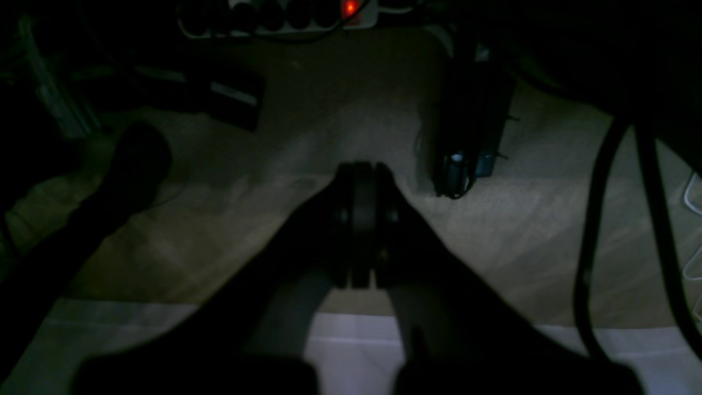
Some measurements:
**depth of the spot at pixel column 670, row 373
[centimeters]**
103.6cm from the camera.

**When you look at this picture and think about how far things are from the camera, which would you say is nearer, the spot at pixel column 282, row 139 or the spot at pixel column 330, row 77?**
The spot at pixel column 330, row 77, I think.

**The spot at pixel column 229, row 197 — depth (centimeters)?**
84.8cm, roughly.

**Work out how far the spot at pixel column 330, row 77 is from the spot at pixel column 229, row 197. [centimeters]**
roughly 45.6cm

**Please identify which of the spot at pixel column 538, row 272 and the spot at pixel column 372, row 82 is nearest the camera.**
Going with the spot at pixel column 372, row 82.

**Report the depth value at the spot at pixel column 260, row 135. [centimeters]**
71.6cm from the camera.

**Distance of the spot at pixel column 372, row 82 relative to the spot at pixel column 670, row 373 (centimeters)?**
~145.2cm

